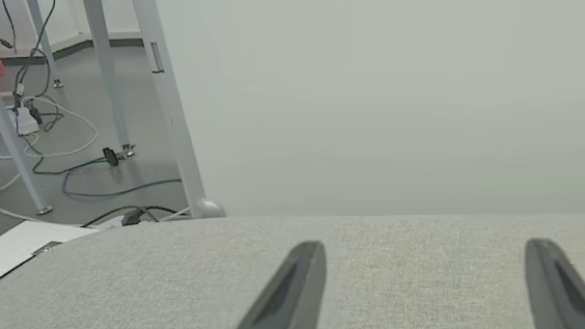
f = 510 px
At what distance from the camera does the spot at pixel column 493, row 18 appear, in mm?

Approx. 527 millimeters.

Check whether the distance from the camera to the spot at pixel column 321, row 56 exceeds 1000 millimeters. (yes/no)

No.

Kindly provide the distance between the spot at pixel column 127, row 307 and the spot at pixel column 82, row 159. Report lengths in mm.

Approx. 1417 millimeters.

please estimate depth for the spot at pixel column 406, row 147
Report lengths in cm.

Approx. 62.0 centimeters.

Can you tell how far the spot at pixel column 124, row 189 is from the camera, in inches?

Approx. 56.4 inches.

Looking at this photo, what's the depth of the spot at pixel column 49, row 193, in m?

Approx. 1.461 meters.

